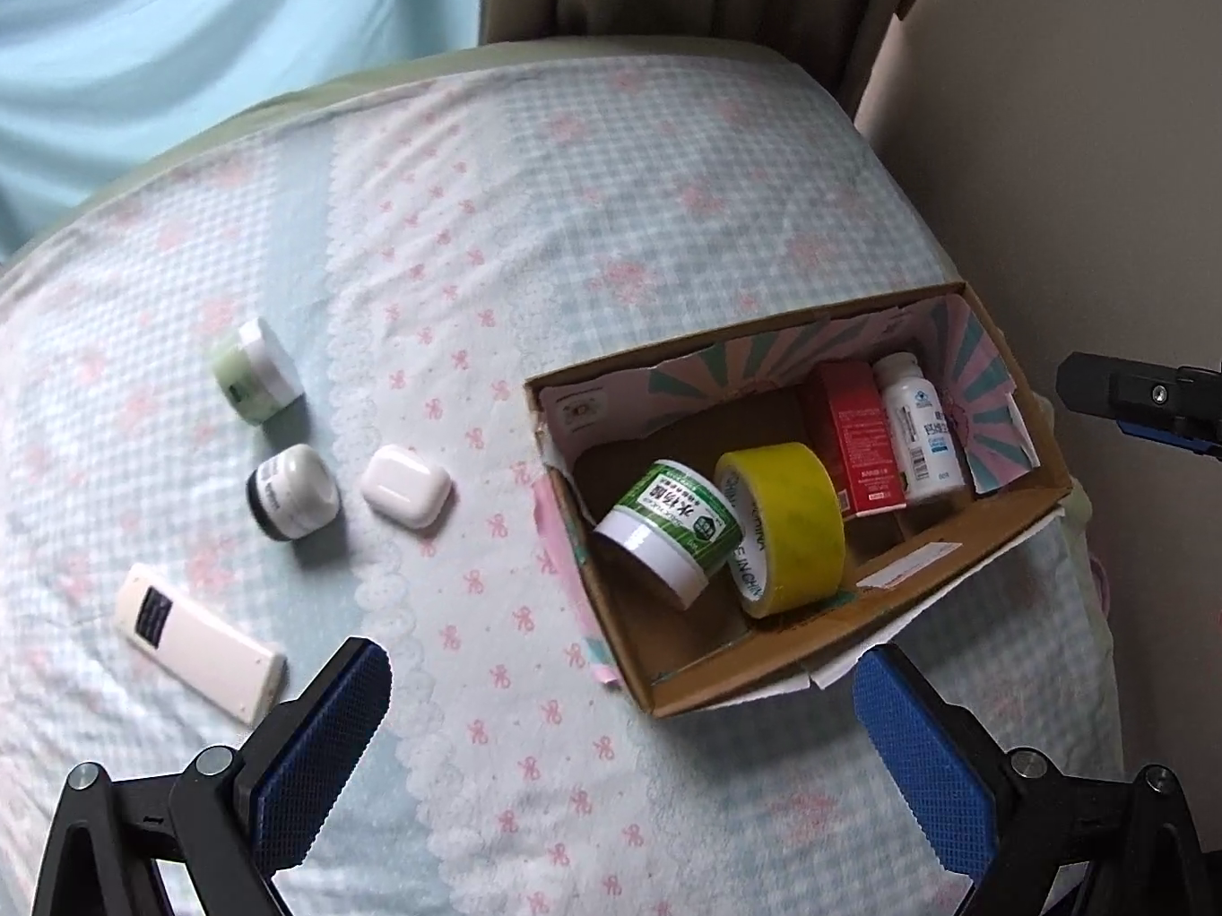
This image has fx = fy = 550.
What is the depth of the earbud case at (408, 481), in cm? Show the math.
Real size ≈ 4.6 cm
Edges: (388, 519), (422, 456)
Apparent size = sqrt((422 - 388)^2 + (519 - 456)^2) = 72 px
Depth = focal length * real size / apparent size = 550 * 4.6 / 72 = 35.1 cm
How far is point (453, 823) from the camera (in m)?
0.29
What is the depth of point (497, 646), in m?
0.33
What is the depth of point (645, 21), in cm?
56.2
